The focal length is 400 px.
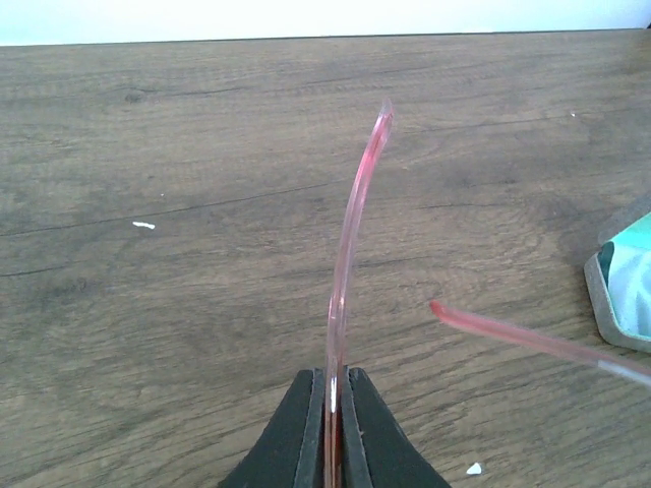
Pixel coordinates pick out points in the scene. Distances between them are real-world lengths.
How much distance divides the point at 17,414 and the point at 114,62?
31.8 centimetres

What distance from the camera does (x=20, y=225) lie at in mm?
256

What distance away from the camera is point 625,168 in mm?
373

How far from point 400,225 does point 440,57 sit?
0.267 metres

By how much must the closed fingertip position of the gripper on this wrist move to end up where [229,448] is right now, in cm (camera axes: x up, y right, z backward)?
(-6.5, -5.0, -10.1)

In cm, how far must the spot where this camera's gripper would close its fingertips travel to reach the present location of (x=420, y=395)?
14.6

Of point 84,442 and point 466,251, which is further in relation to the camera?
point 466,251

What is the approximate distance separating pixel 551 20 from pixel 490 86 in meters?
0.247

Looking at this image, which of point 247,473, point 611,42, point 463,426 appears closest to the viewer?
point 247,473

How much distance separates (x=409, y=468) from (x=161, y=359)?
196 millimetres

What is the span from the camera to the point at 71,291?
234 millimetres

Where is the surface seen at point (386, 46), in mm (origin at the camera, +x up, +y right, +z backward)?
(231, 65, -455)

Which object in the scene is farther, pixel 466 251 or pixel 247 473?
pixel 466 251

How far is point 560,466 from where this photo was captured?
21.0 cm

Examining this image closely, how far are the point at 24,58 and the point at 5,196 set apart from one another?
176 millimetres

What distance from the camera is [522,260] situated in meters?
0.290

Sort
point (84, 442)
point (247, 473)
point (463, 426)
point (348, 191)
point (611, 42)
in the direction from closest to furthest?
point (247, 473), point (84, 442), point (463, 426), point (348, 191), point (611, 42)

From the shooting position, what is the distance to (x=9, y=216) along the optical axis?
259mm

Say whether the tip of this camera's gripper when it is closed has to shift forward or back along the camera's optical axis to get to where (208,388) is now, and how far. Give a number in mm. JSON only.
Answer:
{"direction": "forward", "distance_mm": 116}

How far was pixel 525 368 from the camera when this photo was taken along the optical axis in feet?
0.789

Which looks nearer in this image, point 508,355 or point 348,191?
point 508,355

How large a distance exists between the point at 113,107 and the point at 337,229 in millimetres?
222

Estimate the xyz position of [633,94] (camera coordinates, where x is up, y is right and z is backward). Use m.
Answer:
(0.179, 0.354, -0.459)

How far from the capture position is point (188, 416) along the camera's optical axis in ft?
0.664

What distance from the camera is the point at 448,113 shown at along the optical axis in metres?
0.390

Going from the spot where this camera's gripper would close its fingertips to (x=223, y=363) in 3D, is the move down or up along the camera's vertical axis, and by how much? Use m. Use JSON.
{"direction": "down", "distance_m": 0.030}

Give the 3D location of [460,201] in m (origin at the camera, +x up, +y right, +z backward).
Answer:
(0.037, 0.104, -0.318)
